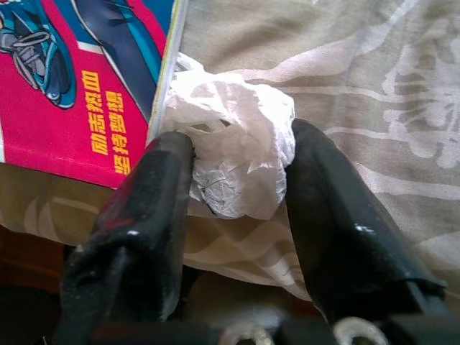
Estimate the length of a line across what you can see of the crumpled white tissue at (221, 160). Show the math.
Physical span ≈ 5.0 cm
Edge pixels: (208, 215), (242, 77)
Span in pixels = √((242 - 208)² + (215 - 77)²) = 142 px
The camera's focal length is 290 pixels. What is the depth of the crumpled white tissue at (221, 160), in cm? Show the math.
Distance = focal length × physical span / span in pixels = 290 × 5.0 / 142 = 10.2 cm
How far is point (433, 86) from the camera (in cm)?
10.0
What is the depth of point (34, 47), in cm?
10.8
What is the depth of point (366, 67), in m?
0.099
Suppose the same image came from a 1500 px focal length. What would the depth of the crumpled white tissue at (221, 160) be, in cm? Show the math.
Distance = focal length × physical span / span in pixels = 1500 × 5.0 / 142 = 52.8 cm
